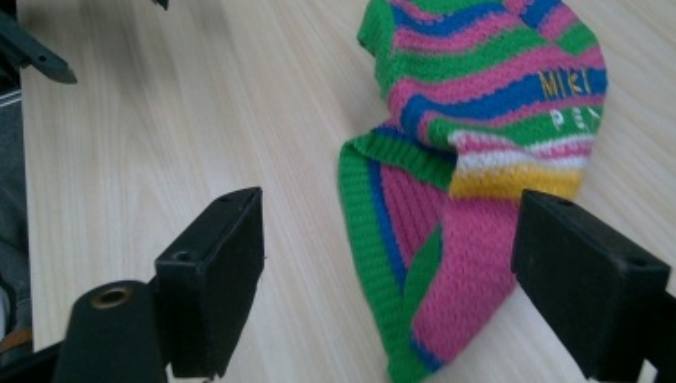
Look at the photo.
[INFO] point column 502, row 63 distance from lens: 21.8 centimetres.
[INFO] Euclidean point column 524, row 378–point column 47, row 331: 23.4 centimetres.
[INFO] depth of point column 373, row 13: 24.1 centimetres.
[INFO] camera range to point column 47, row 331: 20.6 centimetres.
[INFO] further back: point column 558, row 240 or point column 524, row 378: Point column 524, row 378.
